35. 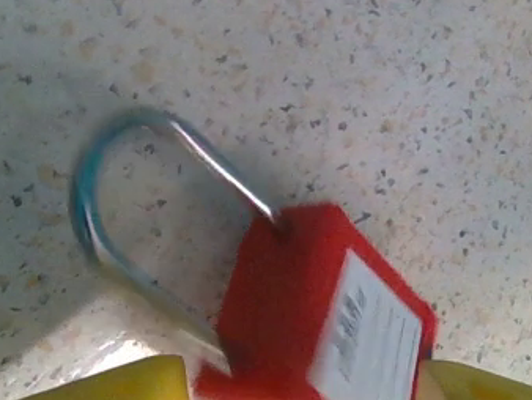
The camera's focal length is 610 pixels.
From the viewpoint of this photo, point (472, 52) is 0.158 metres away.
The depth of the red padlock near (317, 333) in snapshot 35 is 0.109 metres.
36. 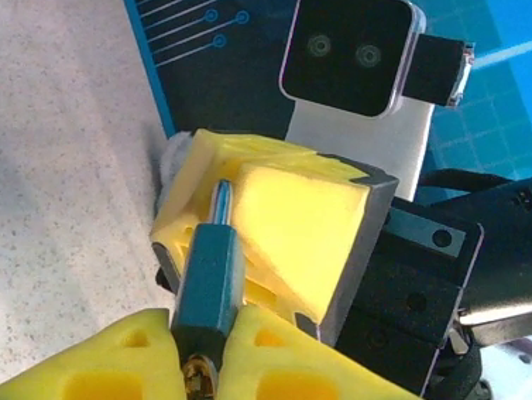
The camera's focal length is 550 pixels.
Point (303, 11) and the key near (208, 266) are 0.135 metres apart.
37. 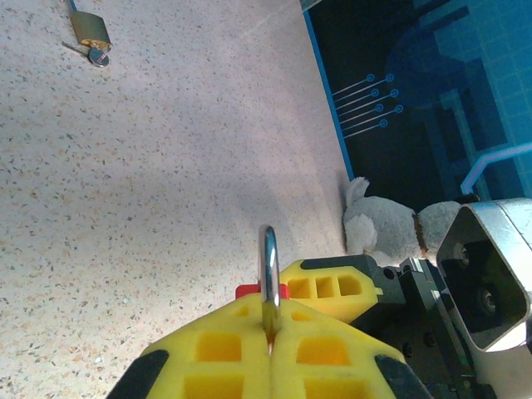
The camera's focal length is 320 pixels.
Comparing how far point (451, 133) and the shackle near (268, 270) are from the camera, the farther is point (451, 133).
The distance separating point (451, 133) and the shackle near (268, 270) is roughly 0.716 metres.
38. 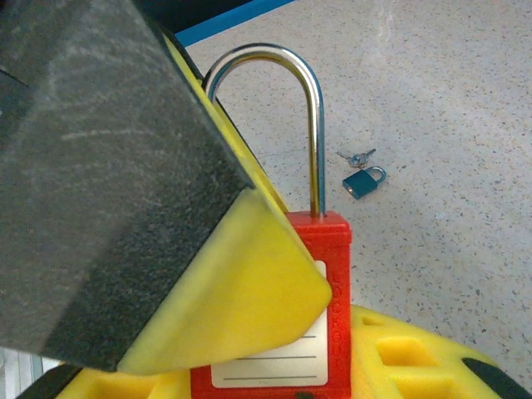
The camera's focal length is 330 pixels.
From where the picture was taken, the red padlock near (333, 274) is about 0.070 metres away.
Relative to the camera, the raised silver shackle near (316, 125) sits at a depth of 0.075 metres.
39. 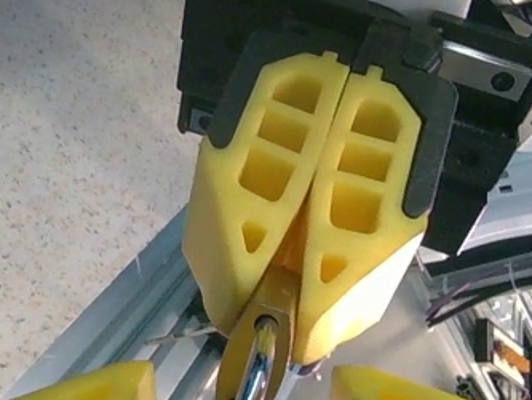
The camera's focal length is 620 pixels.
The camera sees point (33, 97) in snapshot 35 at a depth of 0.101 metres.
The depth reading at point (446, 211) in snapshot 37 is 0.539 metres.
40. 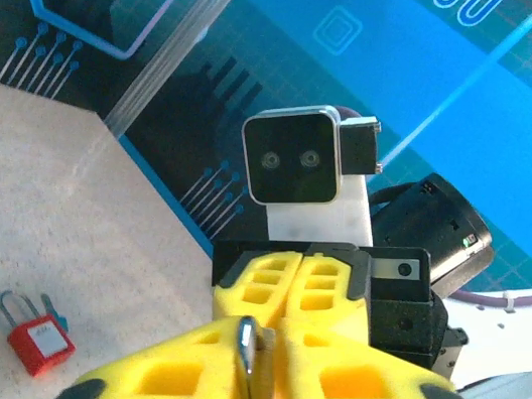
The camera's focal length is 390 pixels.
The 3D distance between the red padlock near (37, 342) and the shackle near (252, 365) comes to 0.347 metres.
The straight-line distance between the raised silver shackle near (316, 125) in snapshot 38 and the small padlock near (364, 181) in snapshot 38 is 0.260 metres.
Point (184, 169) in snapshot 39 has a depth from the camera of 0.505 metres.
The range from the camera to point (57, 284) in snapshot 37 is 0.205 metres.
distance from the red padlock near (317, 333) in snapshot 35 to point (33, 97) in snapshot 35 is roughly 0.062 metres
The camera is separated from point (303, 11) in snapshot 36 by 0.199 metres.
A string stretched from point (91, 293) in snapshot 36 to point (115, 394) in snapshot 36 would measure 0.370 metres.
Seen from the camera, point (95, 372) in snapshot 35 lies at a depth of 0.113 metres.
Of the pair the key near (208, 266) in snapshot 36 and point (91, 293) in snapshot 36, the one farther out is point (91, 293) in snapshot 36.
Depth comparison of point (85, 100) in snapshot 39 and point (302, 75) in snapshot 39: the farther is point (85, 100) in snapshot 39.
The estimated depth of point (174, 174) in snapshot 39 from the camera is 0.492 metres.
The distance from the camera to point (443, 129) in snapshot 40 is 0.680 metres.
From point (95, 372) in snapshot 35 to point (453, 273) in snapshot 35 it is 0.098 metres.
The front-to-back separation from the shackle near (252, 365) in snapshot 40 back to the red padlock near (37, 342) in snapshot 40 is 0.265 metres.
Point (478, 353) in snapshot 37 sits 0.136 metres from the camera.
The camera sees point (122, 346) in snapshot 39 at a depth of 0.397 metres.
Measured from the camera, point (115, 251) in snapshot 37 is 0.242 metres away.
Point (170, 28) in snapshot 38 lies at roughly 0.579 metres from the camera.
